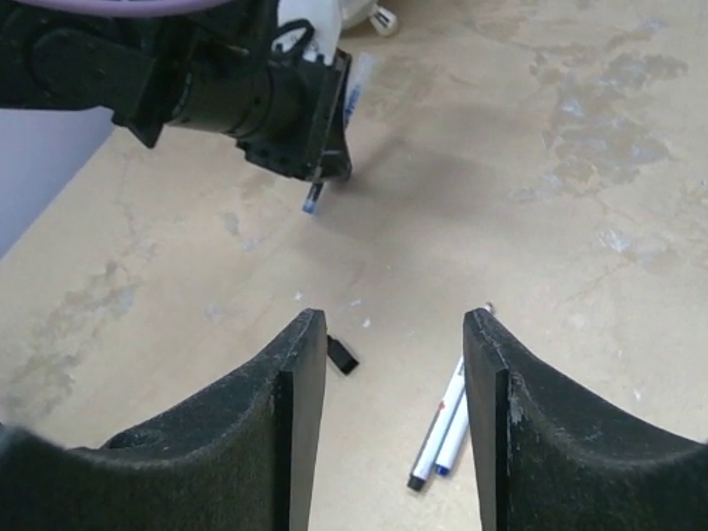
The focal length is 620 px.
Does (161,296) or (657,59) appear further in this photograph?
(161,296)

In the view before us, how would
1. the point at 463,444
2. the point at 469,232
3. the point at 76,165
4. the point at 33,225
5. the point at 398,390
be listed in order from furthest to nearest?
the point at 76,165, the point at 33,225, the point at 469,232, the point at 398,390, the point at 463,444

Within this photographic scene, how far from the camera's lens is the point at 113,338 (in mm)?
572

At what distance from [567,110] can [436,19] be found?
0.204 metres

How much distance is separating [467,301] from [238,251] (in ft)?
0.748

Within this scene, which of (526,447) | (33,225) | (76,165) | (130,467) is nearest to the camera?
(130,467)

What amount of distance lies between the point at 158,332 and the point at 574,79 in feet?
1.355

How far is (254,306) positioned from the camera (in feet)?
1.689

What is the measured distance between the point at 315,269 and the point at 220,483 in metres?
0.442

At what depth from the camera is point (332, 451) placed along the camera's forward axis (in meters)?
0.413

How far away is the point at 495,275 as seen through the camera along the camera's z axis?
0.428 metres

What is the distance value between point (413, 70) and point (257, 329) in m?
0.286

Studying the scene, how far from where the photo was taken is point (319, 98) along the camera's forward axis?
17.08 inches

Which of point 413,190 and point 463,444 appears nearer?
point 463,444

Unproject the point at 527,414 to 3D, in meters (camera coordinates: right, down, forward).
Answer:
(0.023, 0.020, 0.082)

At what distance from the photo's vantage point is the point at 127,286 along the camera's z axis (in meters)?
0.601

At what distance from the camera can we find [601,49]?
49.5 cm

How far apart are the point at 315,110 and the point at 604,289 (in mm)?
231

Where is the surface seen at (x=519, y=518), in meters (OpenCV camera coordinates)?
(0.022, 0.034, 0.080)

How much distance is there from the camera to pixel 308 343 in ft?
0.389

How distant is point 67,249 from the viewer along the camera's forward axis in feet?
2.227

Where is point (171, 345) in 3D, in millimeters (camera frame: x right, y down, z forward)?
(-153, 67, 533)
